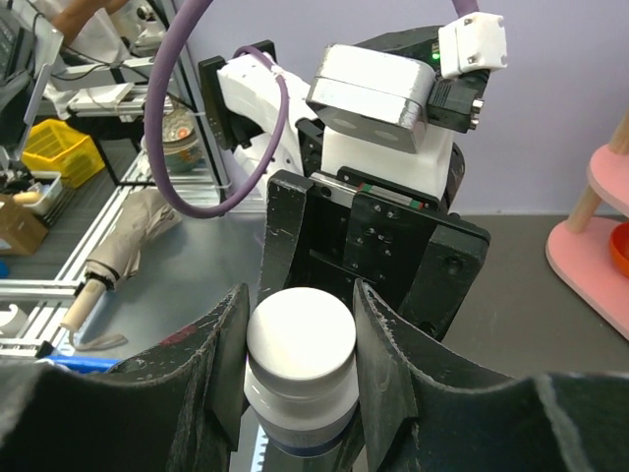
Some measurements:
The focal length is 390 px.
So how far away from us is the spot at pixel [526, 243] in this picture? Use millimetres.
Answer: 706 millimetres
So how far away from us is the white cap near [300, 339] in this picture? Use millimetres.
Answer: 130 millimetres
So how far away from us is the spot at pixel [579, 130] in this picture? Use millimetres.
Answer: 664 millimetres
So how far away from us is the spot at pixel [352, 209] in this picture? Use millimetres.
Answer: 178 millimetres
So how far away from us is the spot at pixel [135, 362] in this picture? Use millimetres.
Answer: 76 millimetres
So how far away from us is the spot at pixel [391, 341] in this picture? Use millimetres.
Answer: 90 millimetres
